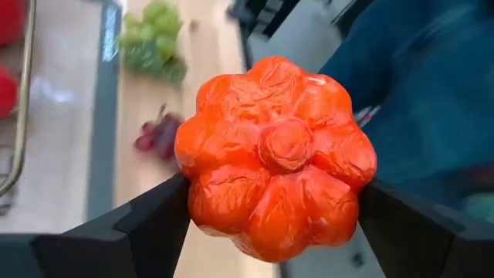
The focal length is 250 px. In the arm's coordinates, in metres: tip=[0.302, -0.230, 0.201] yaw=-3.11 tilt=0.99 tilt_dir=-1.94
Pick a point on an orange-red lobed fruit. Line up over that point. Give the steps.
Orange-red lobed fruit: at (275, 154)
Spot straight below the gripper: (272, 184)
Error right in the picture ≈ -0.017 m
Error up in the picture ≈ -0.001 m
Picture right, in the arm's axes = (cos(yaw), sin(yaw)) = (cos(-3.11), sin(-3.11)) = (-1.000, -0.032)
Picture up, in the arm's axes = (-sin(yaw), cos(yaw)) = (0.032, -1.000)
Move = error right * picture right + error up * picture up = -0.017 * (-1.000, -0.032) + (-0.001) * (0.032, -1.000) = (0.017, 0.002) m
Goal = tip + move = (0.302, -0.230) + (0.017, 0.002) = (0.319, -0.228) m
Length of the move = sqrt(0.017^2 + 0.002^2) = 0.017 m
Already lined up (within 0.02 m)? 0.017 < 0.02, so yes
